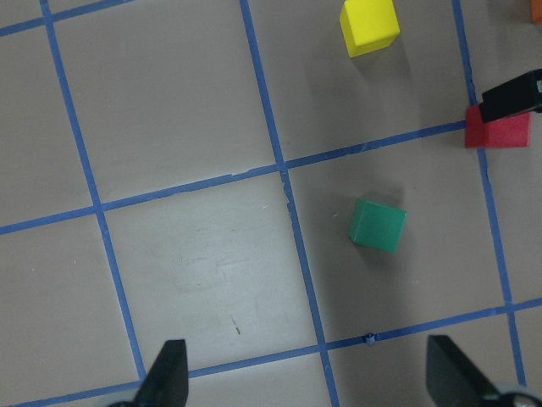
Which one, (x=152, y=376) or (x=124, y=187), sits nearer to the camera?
(x=152, y=376)

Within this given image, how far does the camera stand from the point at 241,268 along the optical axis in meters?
0.499

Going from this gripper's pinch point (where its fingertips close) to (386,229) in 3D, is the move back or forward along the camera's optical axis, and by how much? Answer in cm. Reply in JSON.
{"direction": "forward", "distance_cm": 27.7}

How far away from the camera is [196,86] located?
47.9 centimetres

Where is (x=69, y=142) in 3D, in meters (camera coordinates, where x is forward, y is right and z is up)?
(0.490, -0.255, 0.078)

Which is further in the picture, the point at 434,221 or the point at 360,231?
the point at 434,221

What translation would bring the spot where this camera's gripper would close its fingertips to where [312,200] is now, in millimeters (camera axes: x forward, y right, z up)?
(327, 37, 63)

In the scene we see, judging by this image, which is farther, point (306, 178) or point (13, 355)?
point (13, 355)

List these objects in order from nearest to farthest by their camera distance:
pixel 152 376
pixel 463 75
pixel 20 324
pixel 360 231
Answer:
1. pixel 152 376
2. pixel 360 231
3. pixel 463 75
4. pixel 20 324

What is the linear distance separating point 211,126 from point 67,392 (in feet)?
1.313

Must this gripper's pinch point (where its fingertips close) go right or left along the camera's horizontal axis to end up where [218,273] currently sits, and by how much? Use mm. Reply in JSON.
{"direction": "left", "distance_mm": 82}

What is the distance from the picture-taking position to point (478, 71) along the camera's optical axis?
0.467 metres

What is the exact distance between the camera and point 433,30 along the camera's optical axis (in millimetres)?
464

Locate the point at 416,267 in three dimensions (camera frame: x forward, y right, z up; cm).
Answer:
(49.1, 17.9, -7.8)

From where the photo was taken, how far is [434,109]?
0.473 m

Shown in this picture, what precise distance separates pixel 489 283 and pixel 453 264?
5.2cm

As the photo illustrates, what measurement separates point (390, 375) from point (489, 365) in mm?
126

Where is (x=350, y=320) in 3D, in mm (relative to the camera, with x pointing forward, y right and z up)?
(500, 98, -146)

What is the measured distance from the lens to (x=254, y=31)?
471 mm

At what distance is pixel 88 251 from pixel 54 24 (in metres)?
0.283

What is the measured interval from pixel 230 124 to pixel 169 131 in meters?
0.076

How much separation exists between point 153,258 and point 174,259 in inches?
1.03

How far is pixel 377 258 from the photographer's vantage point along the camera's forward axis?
49.2 cm

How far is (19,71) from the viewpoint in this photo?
0.484 m

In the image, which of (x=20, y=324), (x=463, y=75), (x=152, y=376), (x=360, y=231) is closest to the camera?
(x=152, y=376)

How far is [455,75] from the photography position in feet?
1.535

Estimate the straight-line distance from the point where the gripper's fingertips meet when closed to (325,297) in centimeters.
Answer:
34.8
